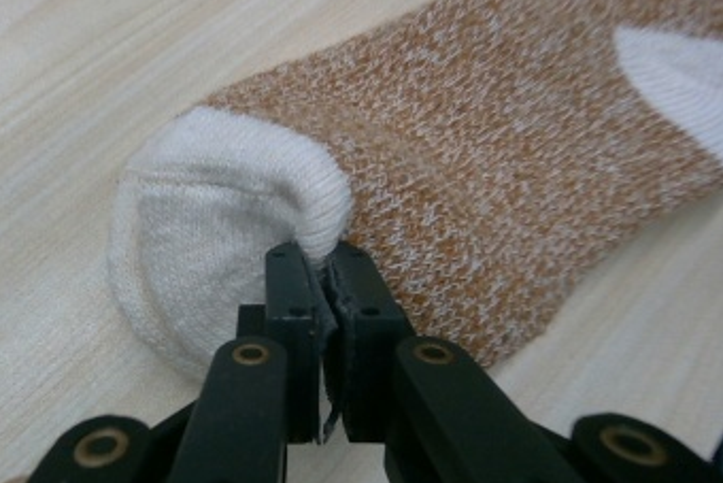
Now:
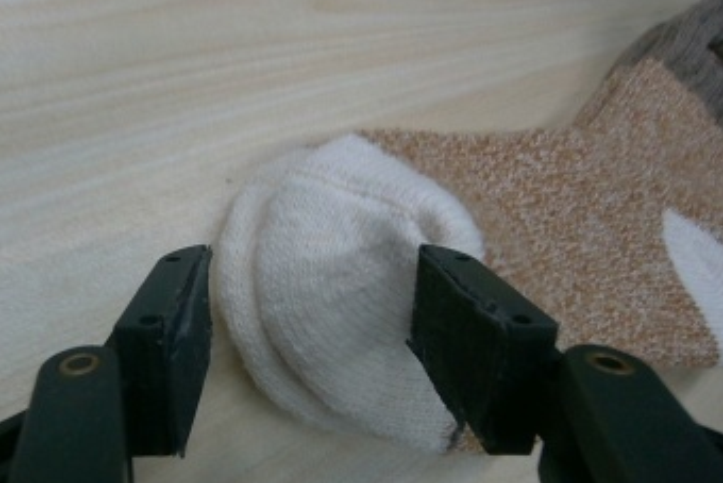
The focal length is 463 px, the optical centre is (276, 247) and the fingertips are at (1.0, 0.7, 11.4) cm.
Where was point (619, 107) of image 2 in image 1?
out of view
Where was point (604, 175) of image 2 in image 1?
[531, 20]
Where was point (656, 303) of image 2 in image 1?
[629, 149]
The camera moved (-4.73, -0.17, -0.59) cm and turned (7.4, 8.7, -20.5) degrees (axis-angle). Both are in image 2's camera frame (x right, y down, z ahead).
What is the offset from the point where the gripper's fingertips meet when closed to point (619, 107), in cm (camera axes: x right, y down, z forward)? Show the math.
Same point in image 1: out of view, so can't triangulate
Estimated depth ≈ 20.0 cm
Right of the camera ≈ 15.0 cm
Down from the camera ≈ -6.1 cm
Offset = (right, down, depth) - fingertips = (15.0, -6.1, 20.0) - (1.0, 0.7, 11.4) = (14.0, -6.8, 8.6) cm
If I closed now, would that point be between the fingertips? no
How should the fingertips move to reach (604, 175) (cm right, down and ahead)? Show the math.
Same point in image 1: (531, 20)
Lens distortion: small
Corrected for the turn = (531, 20) rotated by (-7.4, -8.7, 20.5) degrees = (484, 181)
Disparity in x = 484 - 604 = -120 px
Pixels from centre = 484 - 276 = 208 px
Depth = (focal length · move right - pixels from centre · move ahead) / disparity = (463 · (-4.73) - 208 · (-0.59)) / (-120) = (-2189.99 - (-122.72)) / (-120) = -2067.27 / (-120) = 17.2 cm
Right of the camera = (x - centre x) · depth / focal length = (604 - 276) · 17.2 / 463 = 12.2 cm
Down from the camera = (y - centre y) · depth / focal length = (175 - 247) · 17.2 / 463 = -2.7 cm
Offset = (right, down, depth) - fingertips = (12.2, -2.7, 17.2) - (1.0, 0.7, 11.4) = (11.2, -3.4, 5.8) cm
If I closed now, would that point be between the fingertips? no
